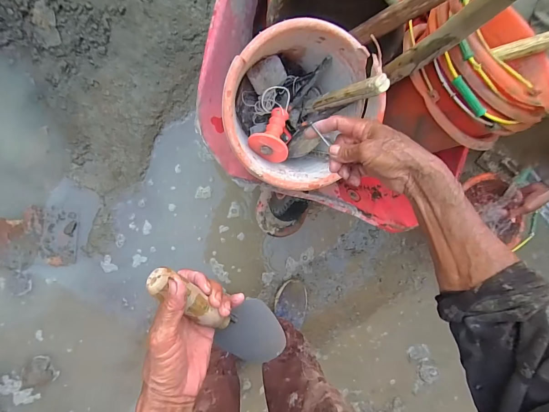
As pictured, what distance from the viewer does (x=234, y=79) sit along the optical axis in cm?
49.1

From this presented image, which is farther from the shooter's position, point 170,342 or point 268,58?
point 268,58

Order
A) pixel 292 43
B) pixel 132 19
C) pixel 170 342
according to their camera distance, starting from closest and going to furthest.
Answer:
pixel 170 342, pixel 292 43, pixel 132 19

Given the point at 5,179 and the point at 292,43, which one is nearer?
the point at 292,43

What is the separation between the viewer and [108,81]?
1.010 metres

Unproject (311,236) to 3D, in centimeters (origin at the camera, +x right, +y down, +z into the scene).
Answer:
(13.4, 11.0, 114.5)

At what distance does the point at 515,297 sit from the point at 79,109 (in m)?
1.177

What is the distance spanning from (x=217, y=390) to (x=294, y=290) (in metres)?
0.417

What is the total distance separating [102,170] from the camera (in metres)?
1.033

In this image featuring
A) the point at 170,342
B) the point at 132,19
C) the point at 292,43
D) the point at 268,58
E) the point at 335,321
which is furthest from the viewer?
the point at 335,321

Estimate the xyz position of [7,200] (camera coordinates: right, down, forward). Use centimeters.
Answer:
(-85.3, -1.8, 100.5)

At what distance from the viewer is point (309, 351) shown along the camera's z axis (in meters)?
0.951

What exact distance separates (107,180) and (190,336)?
82.3cm

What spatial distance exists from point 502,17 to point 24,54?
132.8cm

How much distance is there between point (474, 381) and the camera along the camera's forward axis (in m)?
0.314

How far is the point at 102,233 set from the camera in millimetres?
1039

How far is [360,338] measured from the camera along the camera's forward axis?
3.835ft

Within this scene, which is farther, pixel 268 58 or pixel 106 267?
pixel 106 267

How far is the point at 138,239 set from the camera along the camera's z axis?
105.8 cm

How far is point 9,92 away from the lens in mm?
1003

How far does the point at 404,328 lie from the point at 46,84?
1.509 meters

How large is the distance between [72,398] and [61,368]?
0.112 meters

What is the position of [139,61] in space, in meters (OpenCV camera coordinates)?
(-0.432, -0.464, 1.009)
